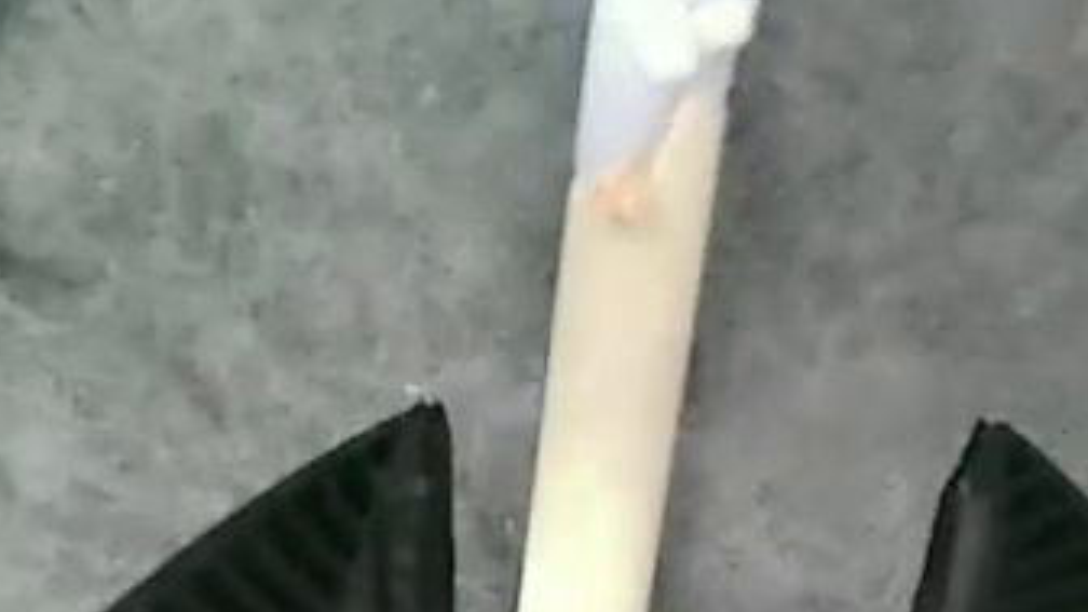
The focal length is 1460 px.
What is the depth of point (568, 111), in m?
0.129
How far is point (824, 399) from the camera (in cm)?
13.8
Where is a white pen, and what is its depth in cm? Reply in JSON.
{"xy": [658, 98], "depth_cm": 12.0}
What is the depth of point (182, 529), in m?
0.142
